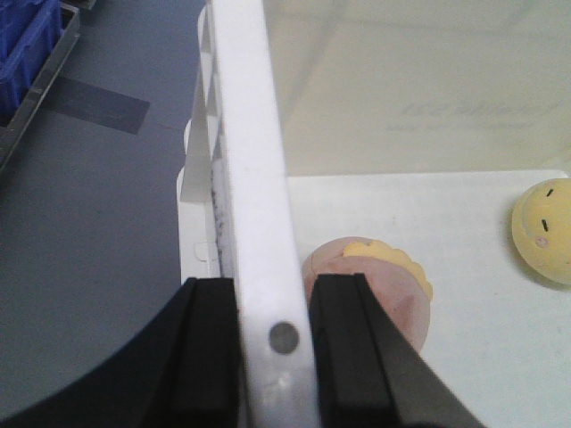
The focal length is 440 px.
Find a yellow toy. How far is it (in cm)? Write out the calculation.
Position in the image: (542, 211)
Edge pixels: (541, 183), (541, 273)
Apparent span = 273 - 183 = 90 px
Physical span ~ 7.1 cm
Depth = focal length * physical span / apparent span = 440 * 7.1 / 90 = 34.7 cm
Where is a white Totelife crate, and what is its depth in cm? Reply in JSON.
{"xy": [425, 109], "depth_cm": 29.4}
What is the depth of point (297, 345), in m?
0.09
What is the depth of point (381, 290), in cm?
25.1
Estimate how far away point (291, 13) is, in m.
0.20
